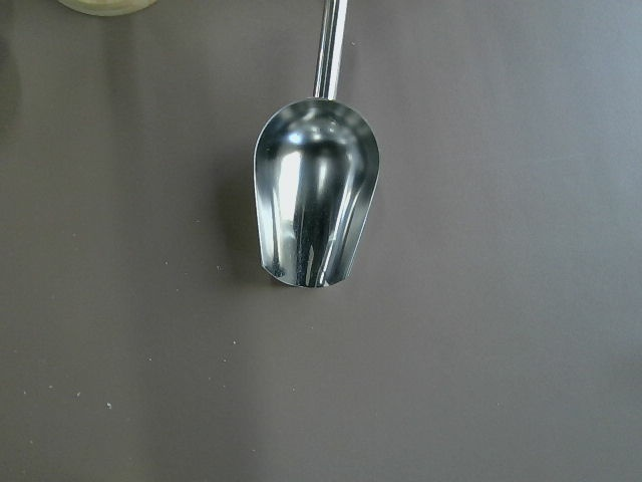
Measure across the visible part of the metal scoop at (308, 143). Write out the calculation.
Actual span ≈ 9.1 cm
Endpoints: (257, 143), (375, 143)
Span in pixels = 375 − 257 = 118 px
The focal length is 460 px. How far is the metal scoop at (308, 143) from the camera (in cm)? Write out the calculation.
Distance = focal length × actual span ÷ span in pixels = 460 × 9.1 ÷ 118 = 35.5 cm
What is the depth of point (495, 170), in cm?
39.5
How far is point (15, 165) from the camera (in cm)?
40.0
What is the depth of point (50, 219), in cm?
39.5
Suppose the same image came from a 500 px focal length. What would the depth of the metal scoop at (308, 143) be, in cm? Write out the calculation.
Distance = focal length × actual span ÷ span in pixels = 500 × 9.1 ÷ 118 = 38.6 cm
